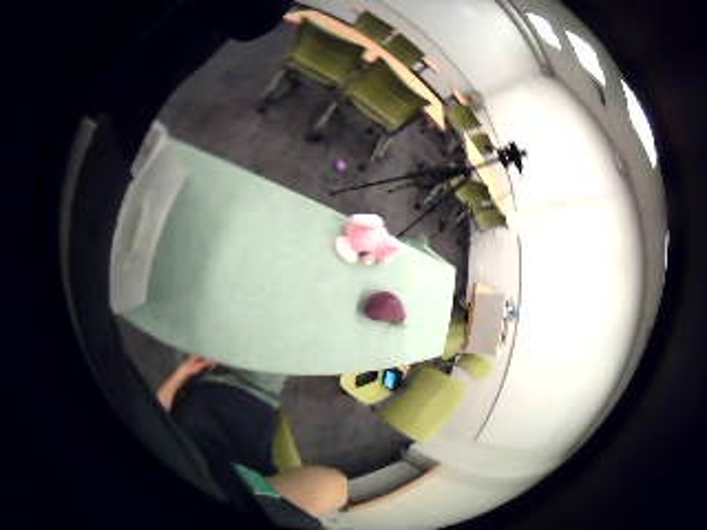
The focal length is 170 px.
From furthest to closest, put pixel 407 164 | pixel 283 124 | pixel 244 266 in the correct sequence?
pixel 407 164 > pixel 283 124 > pixel 244 266

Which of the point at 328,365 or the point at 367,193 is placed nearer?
the point at 328,365

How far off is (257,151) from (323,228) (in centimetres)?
114.6

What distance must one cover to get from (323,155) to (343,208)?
1.638ft

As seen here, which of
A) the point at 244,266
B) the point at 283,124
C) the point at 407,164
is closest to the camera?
the point at 244,266

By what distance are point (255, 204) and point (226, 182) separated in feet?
0.32

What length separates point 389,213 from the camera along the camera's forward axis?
1.54 meters

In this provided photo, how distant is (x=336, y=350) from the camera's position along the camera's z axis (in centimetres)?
42.9

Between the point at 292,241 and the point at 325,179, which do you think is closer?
the point at 292,241

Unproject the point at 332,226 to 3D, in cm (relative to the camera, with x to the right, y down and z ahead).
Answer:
(-7.2, -7.9, 44.9)

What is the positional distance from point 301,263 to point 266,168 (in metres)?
1.06

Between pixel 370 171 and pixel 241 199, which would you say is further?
pixel 370 171

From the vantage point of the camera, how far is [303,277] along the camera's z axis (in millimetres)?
403

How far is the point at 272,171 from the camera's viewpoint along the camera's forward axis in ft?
3.48

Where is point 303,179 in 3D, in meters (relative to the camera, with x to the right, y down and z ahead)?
(-0.421, -0.575, 1.171)

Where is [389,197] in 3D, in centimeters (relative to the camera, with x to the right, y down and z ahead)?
(30.1, -55.9, 155.4)

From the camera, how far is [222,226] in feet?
1.01

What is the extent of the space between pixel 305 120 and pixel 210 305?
1630mm

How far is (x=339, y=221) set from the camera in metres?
0.46

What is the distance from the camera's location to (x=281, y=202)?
15.03 inches

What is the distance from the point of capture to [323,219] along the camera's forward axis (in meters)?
0.44

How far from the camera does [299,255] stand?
1.314ft

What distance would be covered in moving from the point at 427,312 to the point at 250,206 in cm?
70.6
